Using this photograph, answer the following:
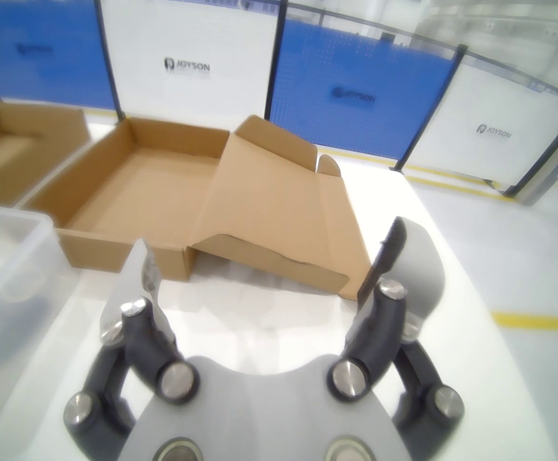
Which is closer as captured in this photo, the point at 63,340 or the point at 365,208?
the point at 63,340

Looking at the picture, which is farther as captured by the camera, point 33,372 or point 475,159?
point 475,159

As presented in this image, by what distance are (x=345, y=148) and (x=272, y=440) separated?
263.7 cm

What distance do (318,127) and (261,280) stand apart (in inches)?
89.49

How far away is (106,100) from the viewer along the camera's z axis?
6.837ft

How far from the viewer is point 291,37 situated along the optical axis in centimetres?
173.6

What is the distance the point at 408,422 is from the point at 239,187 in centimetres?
32.5

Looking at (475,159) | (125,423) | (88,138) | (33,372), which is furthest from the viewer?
(475,159)

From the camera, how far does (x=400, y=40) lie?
1743 millimetres

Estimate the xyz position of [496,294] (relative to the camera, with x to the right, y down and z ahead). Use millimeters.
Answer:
(1585, 468, 1612)

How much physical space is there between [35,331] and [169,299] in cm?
13.9

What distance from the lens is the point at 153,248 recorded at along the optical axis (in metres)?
0.239

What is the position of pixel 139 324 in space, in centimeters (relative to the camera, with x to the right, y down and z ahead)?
(-4.6, 3.1, 7.2)

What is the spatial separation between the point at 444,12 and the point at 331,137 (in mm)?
1285

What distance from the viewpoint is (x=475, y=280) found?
1667mm

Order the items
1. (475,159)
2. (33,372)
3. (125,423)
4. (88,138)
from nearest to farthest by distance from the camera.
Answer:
(125,423) → (33,372) → (88,138) → (475,159)

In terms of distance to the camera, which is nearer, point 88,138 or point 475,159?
point 88,138

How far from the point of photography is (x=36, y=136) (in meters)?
0.444

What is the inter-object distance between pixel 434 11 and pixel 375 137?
3.472 feet

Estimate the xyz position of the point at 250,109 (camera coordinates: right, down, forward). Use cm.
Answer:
(-28.0, -116.0, 213.7)

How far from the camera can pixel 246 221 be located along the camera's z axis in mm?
307

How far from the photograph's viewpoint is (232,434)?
5.0 centimetres

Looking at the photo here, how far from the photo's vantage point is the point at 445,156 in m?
2.494
